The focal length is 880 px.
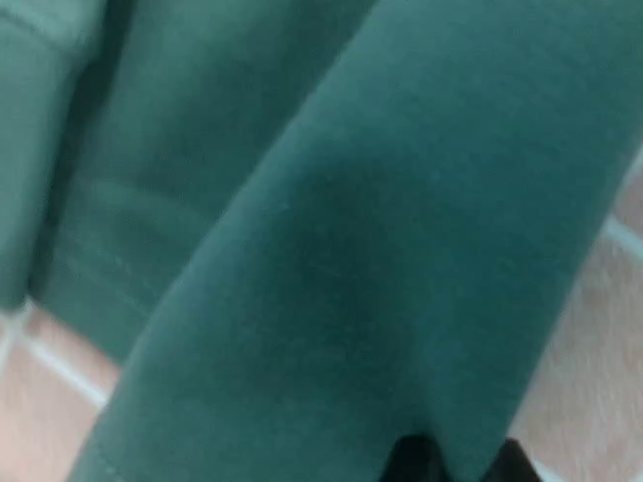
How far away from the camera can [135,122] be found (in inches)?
6.45

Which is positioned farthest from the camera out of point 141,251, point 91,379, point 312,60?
point 91,379

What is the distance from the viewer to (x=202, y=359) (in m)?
0.125

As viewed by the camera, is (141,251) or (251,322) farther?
(141,251)

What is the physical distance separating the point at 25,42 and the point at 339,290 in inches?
3.20

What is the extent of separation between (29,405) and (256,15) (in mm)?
104

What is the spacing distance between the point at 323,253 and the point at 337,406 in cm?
2.1

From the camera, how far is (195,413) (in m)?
0.127

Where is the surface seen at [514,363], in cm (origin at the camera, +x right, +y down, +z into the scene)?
(2.4, 1.6, 11.0)

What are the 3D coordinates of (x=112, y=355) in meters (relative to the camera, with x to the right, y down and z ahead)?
(-0.042, 0.023, 0.184)

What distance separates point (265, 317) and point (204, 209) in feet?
0.146

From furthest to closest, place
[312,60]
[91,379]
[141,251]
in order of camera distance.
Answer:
[91,379]
[141,251]
[312,60]

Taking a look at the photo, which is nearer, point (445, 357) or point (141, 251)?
point (445, 357)

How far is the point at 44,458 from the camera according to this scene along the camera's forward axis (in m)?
0.204

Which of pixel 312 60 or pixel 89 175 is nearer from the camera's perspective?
pixel 312 60

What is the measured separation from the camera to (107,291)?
177mm

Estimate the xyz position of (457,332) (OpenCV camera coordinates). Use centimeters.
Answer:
(1.7, 1.2, 11.1)

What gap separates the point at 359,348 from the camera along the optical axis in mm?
117

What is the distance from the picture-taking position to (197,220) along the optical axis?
0.531 feet

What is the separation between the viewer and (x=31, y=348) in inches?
7.68

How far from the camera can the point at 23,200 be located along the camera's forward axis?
17.4cm

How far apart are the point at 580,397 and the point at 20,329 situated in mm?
117
